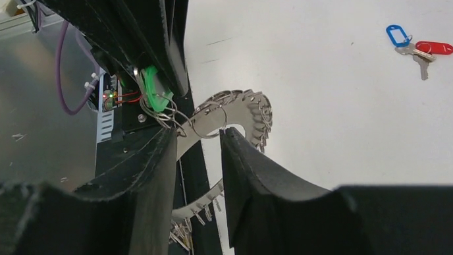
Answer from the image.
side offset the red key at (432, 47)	Right by 13in.
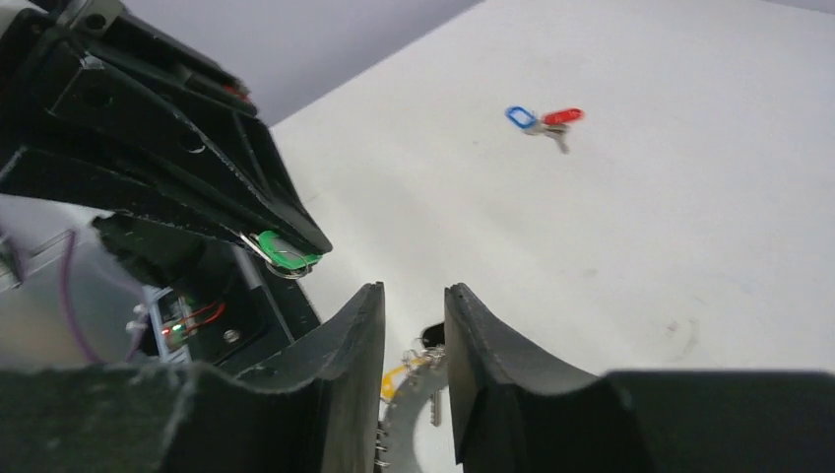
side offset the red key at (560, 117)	Right by 7in.
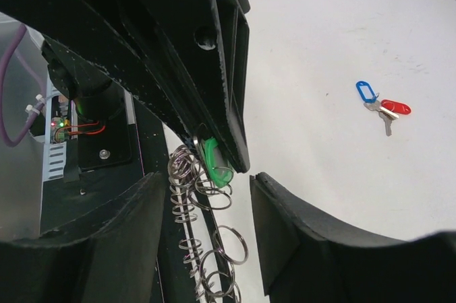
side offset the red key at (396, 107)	Right by 12in.
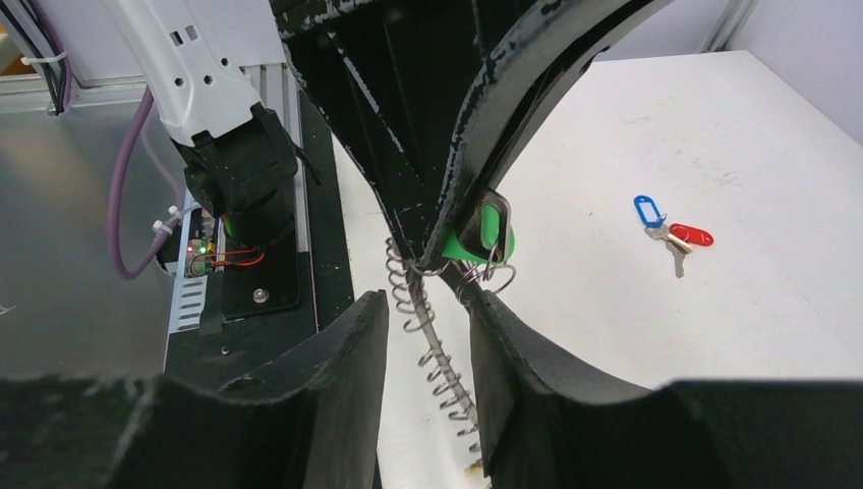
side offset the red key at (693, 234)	Right by 11in.
